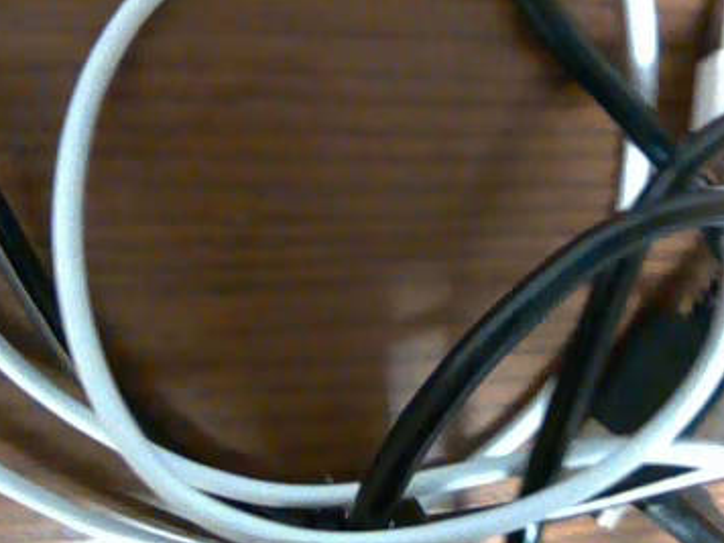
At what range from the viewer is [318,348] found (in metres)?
0.09

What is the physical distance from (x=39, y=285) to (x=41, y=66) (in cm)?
2.6

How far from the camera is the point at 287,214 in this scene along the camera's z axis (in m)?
0.09

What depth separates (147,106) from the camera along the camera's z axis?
8.1cm

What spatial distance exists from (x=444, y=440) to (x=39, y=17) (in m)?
0.08

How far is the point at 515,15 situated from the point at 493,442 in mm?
61

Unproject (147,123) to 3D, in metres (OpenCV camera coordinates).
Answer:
(-0.026, -0.018, 0.081)

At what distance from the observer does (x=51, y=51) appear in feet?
0.25

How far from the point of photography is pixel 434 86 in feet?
0.29

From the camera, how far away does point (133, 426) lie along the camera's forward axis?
80 mm

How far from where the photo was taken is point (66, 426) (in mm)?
88

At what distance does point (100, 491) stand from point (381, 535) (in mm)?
42

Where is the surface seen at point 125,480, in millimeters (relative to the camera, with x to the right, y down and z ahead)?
(-34, 30, 92)

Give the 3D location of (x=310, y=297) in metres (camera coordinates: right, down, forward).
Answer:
(-0.007, 0.004, 0.091)

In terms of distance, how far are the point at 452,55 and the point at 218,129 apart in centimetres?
3.2

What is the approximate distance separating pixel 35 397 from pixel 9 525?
0.02m

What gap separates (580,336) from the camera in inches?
3.69

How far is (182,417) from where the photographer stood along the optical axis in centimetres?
9.2
